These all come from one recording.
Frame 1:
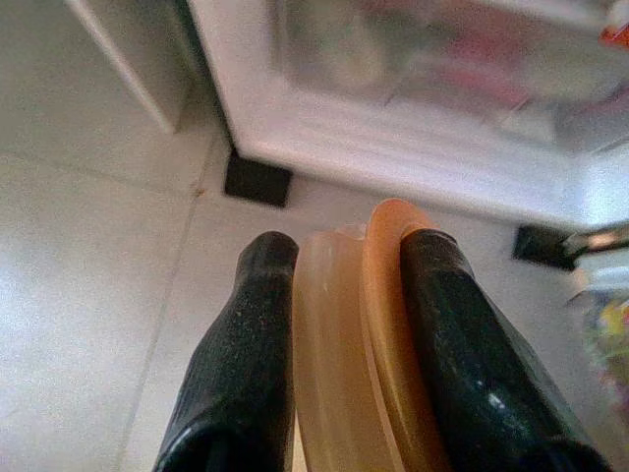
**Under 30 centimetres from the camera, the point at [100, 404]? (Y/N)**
N

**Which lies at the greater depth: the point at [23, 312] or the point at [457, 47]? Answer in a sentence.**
Between the point at [457, 47] and the point at [23, 312], the one that lies farther from the camera is the point at [23, 312].

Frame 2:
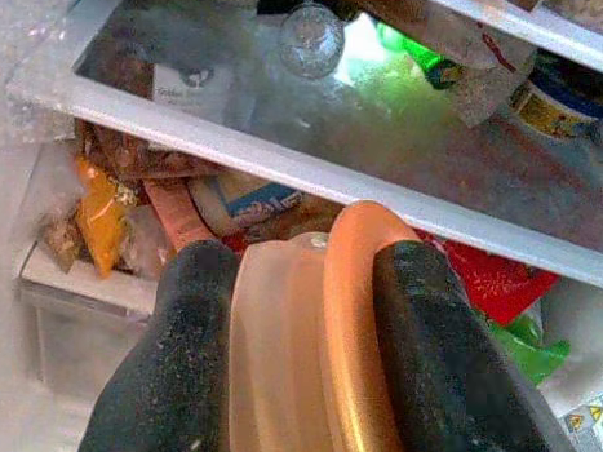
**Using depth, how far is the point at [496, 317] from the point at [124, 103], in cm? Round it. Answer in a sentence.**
The actual distance between the point at [496, 317] and the point at [124, 103] is close to 39 centimetres.

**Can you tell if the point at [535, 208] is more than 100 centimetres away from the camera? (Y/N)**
N

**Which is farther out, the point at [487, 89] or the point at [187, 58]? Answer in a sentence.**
Looking at the point at [487, 89] and the point at [187, 58], the one further back is the point at [487, 89].

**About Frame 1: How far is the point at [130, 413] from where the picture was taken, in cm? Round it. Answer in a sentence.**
The point at [130, 413] is at a depth of 63 centimetres.

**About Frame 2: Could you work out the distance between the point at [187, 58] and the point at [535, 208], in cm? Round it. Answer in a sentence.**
The segment joining the point at [187, 58] and the point at [535, 208] has a length of 36 centimetres.

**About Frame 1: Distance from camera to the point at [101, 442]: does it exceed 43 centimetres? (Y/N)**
Y

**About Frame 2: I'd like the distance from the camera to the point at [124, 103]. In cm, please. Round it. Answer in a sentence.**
The point at [124, 103] appears at a camera distance of 38 centimetres.

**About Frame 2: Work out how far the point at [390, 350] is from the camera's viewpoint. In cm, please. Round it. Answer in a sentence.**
The depth of the point at [390, 350] is 8 centimetres.

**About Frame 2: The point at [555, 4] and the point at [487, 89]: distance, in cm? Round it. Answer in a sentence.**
The segment joining the point at [555, 4] and the point at [487, 89] has a length of 24 centimetres.

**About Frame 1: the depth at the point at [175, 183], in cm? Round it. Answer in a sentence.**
The distance from the camera to the point at [175, 183] is 72 centimetres.

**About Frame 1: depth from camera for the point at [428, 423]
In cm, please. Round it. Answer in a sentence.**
In camera coordinates, the point at [428, 423] has a depth of 6 centimetres.

